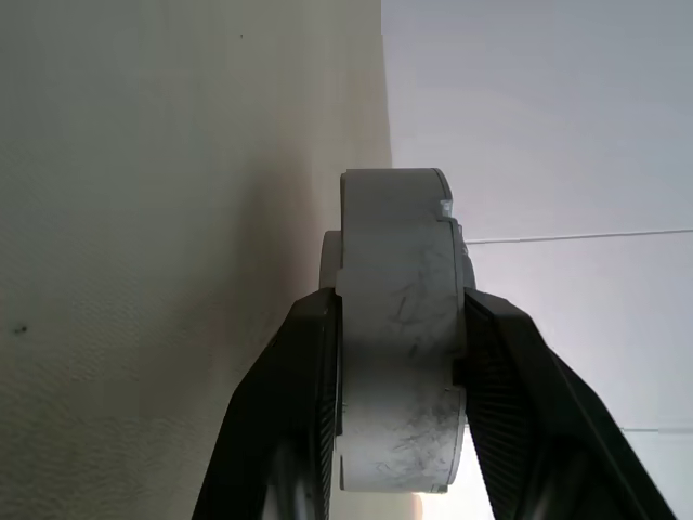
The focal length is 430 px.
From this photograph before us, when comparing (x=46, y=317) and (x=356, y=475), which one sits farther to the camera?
(x=356, y=475)

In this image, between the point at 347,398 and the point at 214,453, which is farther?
the point at 347,398

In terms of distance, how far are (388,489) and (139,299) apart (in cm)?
6.8

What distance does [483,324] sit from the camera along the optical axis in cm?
7.5

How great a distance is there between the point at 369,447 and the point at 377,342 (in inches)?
0.94

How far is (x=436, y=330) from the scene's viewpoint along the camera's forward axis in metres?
0.081

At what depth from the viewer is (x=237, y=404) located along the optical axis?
0.214ft

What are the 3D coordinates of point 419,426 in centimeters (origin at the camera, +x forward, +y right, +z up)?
(8.4, 1.4, -3.3)

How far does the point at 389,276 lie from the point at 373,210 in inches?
0.73

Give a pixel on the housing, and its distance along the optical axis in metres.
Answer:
(395,326), 0.082 metres

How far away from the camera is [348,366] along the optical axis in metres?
0.082

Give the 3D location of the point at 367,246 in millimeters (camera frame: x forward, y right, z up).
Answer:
(90, 4, 3)

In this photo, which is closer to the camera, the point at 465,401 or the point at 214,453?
the point at 214,453

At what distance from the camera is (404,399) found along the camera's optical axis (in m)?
0.082

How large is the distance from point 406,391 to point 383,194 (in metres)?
0.045

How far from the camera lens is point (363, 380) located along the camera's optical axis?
0.082 meters

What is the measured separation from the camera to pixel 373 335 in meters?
0.081

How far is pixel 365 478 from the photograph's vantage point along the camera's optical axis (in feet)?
0.306
